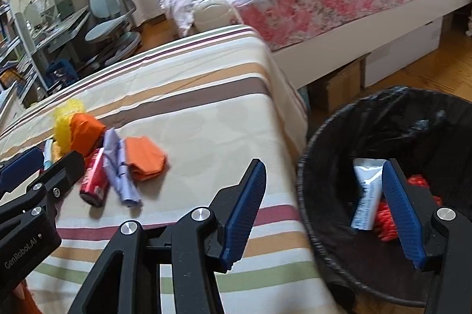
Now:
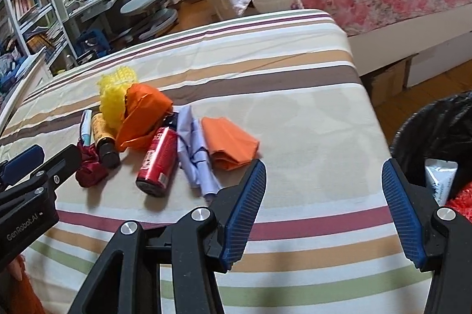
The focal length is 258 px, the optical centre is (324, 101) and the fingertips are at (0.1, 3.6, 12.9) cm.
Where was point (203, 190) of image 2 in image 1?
[123, 198]
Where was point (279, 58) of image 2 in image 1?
[198, 76]
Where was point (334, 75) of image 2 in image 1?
[242, 87]
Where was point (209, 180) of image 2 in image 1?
[127, 189]
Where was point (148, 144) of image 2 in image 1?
[88, 163]
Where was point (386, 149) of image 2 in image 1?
[277, 153]
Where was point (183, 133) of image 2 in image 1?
[108, 152]
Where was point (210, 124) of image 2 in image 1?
[132, 143]
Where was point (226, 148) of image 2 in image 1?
[137, 161]
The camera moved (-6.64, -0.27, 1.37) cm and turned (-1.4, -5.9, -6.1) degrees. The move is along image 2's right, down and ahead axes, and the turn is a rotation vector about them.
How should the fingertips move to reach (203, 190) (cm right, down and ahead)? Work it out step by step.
Same point in image 1: (123, 198)
Lens distortion: too large to triangulate
Estimated depth ≈ 14.0 cm
Right of the camera ≈ -7.5 cm
Down from the camera ≈ 5.6 cm
From the fingertips = (right, down, depth) - fingertips = (-7.5, 5.6, 14.0) - (0.1, 3.6, 12.9) = (-7.6, 2.0, 1.1) cm
If I closed now, would that point be between the fingertips? no
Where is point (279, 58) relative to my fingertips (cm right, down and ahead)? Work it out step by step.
Same point in image 1: (198, 76)
Lens distortion: too large to triangulate
Estimated depth ≈ 27.1 cm
Right of the camera = (x - centre x) · depth / focal length = (279 - 324) · 27.1 / 258 = -4.7 cm
Down from the camera = (y - centre y) · depth / focal length = (58 - 101) · 27.1 / 258 = -4.5 cm
From the fingertips = (right, down, depth) - fingertips = (-4.7, -4.5, 27.1) - (0.1, 3.6, 12.9) = (-4.8, -8.1, 14.2) cm
If I closed now, would that point be between the fingertips? no
